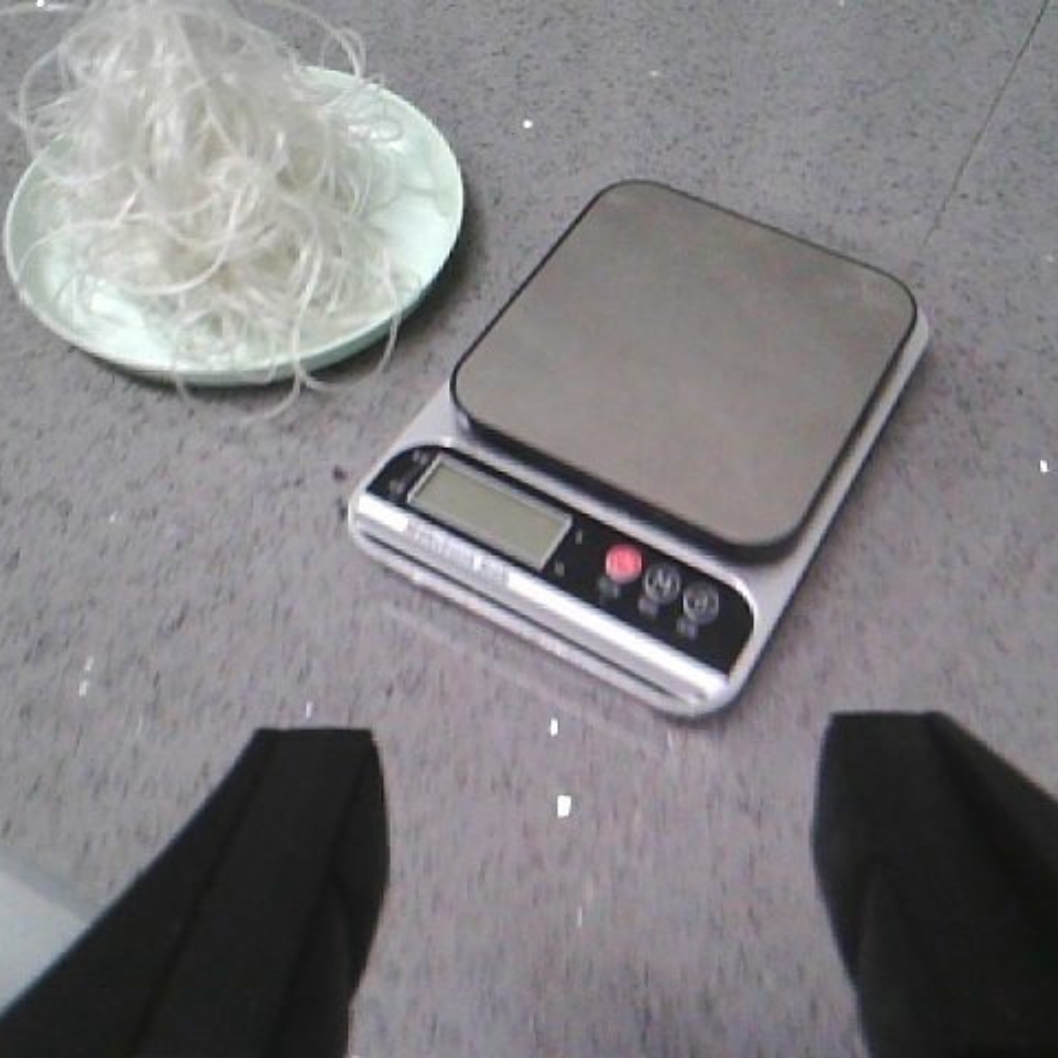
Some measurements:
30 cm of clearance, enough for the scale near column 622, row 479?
yes

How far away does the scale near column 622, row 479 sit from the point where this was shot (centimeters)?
Close to 36.4 cm.

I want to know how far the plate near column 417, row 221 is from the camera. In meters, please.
0.467 m from the camera.

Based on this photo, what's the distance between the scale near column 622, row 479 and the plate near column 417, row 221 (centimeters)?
It comes to 17.5 cm.

